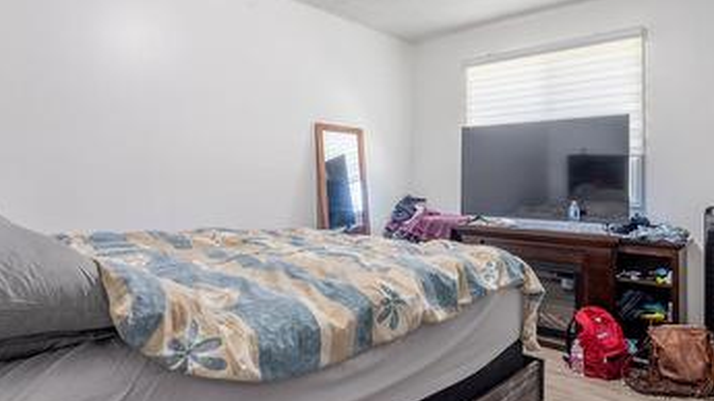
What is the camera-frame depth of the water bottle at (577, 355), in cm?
293.4
